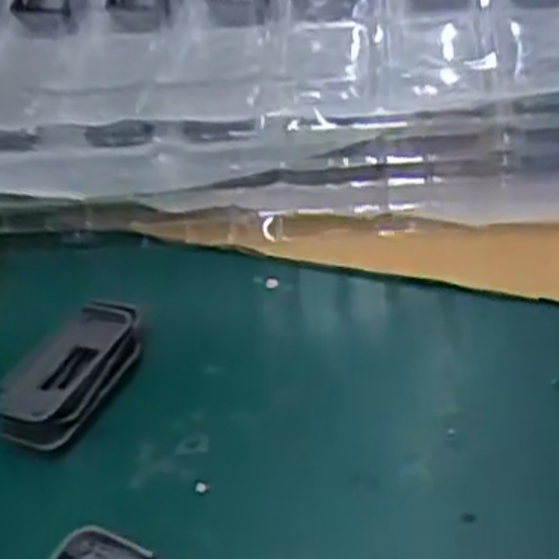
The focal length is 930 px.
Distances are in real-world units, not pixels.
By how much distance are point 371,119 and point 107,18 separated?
0.191 meters

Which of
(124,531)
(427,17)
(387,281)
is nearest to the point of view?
(124,531)

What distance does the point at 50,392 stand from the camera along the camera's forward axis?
43.7 cm

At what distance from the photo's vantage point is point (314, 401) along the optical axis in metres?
0.445

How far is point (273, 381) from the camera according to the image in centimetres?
45.7

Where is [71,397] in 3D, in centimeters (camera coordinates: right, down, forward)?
(-9.5, 5.5, 43.7)

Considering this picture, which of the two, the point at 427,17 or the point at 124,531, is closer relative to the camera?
the point at 124,531

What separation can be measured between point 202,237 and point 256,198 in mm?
39

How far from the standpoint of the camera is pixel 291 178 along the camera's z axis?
51.5 cm

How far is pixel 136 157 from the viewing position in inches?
20.32

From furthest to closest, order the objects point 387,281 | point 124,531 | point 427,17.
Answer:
1. point 427,17
2. point 387,281
3. point 124,531

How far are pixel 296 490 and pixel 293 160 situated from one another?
7.36 inches

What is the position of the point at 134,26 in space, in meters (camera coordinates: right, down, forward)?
(-0.085, -0.150, 0.594)

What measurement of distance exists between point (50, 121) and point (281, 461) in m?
0.226

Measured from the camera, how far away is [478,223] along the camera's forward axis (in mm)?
504

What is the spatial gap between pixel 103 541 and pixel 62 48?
32.1cm

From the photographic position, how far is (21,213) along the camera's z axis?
0.545m

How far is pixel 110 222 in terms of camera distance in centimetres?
54.3

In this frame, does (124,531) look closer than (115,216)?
Yes

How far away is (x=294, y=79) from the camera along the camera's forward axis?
50.6cm

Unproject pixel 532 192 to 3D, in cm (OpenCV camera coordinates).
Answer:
(13.5, -4.6, 49.6)

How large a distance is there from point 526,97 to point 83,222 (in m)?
0.253

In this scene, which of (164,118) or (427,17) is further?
(427,17)
